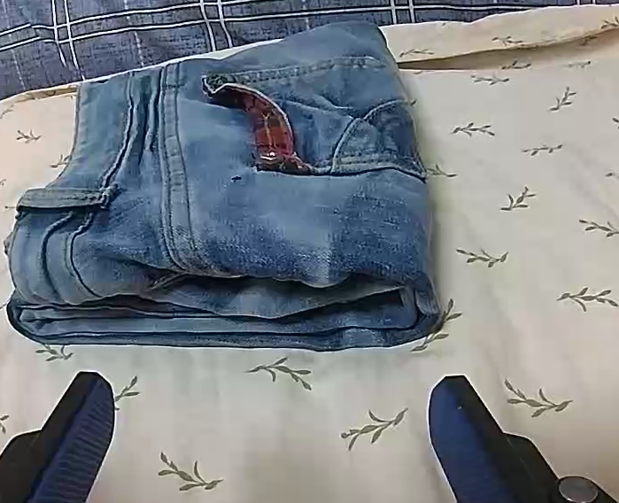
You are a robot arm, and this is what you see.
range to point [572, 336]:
20.5 centimeters.
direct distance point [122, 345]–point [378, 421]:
12.4 centimeters.
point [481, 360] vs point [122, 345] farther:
Point [122, 345].
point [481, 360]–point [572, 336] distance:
4.2 centimeters.
